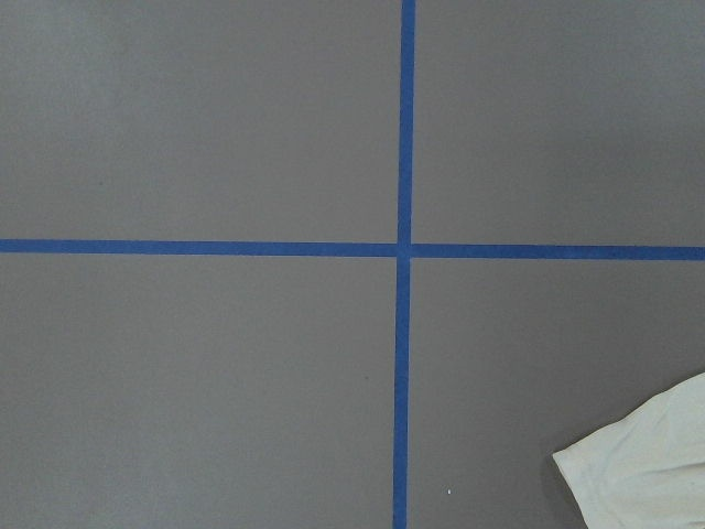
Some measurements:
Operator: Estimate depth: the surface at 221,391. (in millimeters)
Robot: approximately 372 mm
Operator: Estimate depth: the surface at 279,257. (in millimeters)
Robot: approximately 372 mm
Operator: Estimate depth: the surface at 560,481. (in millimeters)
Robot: approximately 362 mm
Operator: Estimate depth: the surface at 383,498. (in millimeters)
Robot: approximately 367 mm
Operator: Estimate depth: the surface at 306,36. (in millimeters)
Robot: approximately 374 mm
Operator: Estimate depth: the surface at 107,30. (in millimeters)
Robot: approximately 378 mm
